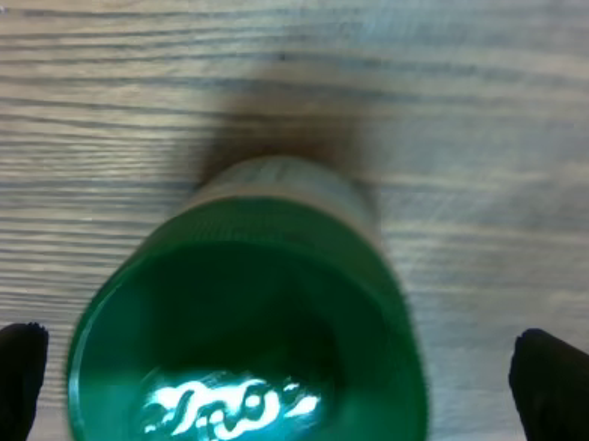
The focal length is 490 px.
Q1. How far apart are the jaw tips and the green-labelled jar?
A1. Around 0.5 inches to the green-labelled jar.

